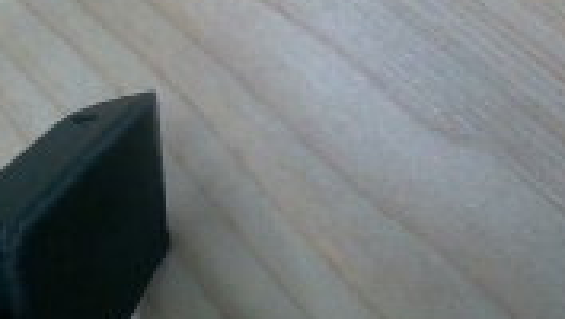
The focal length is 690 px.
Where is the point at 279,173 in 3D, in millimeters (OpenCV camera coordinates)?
(0, 2, 107)

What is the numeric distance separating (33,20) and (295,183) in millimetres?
55

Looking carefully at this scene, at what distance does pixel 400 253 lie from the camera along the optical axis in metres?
0.100

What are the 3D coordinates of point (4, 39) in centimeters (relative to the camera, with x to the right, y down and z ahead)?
(-4.7, -2.1, 12.3)

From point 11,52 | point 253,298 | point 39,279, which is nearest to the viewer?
point 39,279

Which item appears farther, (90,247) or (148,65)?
(148,65)

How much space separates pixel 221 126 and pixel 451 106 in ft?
0.120

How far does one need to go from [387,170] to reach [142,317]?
41mm

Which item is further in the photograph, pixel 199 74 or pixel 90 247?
pixel 199 74

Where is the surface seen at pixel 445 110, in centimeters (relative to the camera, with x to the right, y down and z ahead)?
(2.6, -0.8, 10.8)

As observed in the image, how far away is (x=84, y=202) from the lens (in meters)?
0.072

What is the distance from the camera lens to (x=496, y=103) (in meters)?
0.107

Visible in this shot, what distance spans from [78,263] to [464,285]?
5.3 cm

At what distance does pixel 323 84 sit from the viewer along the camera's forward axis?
0.369ft

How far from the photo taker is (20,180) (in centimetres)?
6.9

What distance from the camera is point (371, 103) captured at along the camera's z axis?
0.110 metres

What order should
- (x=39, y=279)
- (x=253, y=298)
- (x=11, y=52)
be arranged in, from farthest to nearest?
(x=11, y=52) → (x=253, y=298) → (x=39, y=279)

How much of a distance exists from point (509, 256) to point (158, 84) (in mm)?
62

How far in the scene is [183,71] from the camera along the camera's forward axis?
0.382 feet

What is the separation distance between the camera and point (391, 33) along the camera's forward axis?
115 millimetres

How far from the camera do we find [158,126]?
0.292 feet

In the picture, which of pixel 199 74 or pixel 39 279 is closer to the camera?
pixel 39 279
